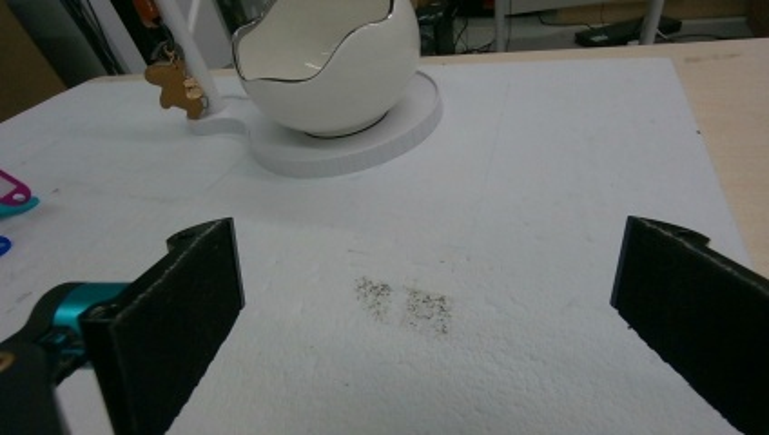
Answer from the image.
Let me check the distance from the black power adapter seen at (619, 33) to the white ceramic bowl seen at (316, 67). 203 centimetres
